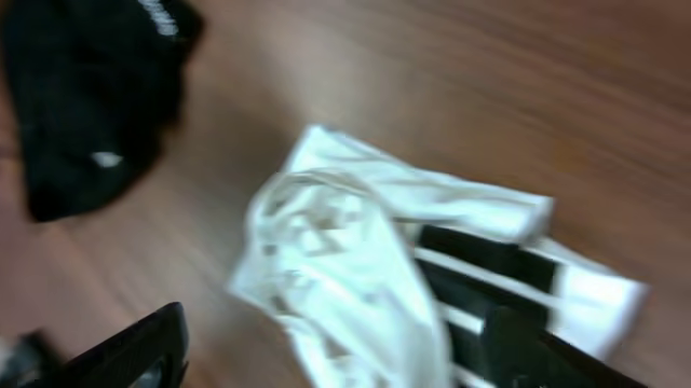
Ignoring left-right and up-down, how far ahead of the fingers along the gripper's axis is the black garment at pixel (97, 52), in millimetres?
309

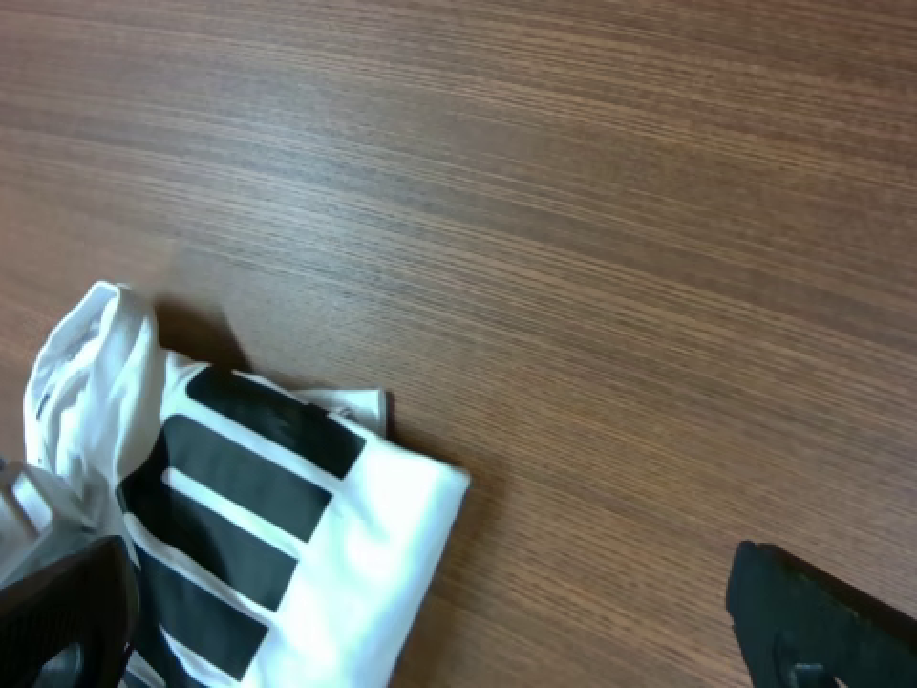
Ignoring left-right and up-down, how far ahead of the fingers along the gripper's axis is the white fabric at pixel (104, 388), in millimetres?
179

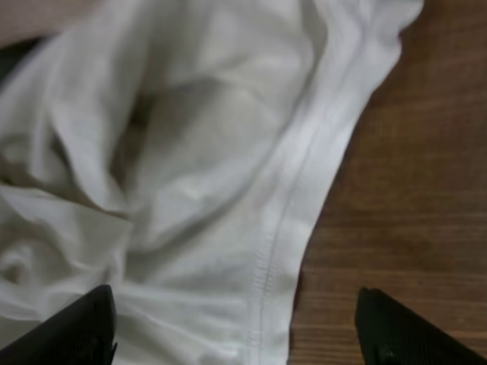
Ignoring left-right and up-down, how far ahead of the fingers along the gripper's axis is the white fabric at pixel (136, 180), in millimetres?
55

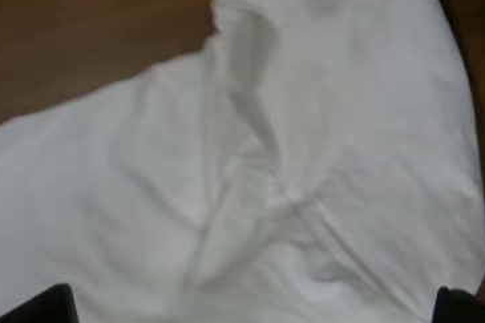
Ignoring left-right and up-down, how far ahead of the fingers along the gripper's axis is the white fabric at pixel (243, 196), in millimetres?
151

